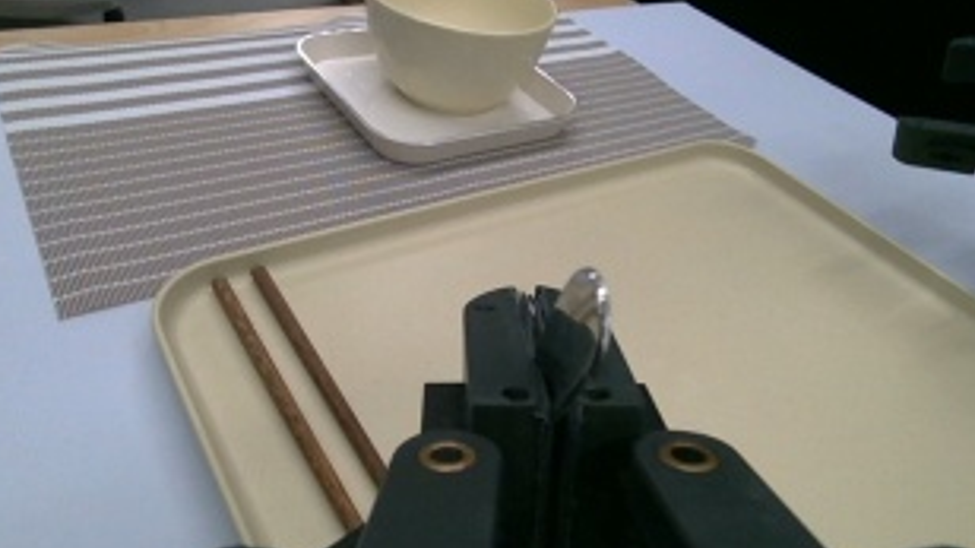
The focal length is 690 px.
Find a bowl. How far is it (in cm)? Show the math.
Position in the image: (482, 58)
Edge pixels: (375, 36), (546, 36)
Apparent size = 546 - 375 = 171 px
True size ≈ 10.0 cm
Distance = focal length × true size / apparent size = 690 × 10.0 / 171 = 40.4 cm
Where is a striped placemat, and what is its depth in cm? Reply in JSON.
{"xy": [191, 156], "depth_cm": 37.1}
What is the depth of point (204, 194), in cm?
34.8
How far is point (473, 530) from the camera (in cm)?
6.1
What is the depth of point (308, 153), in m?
0.389
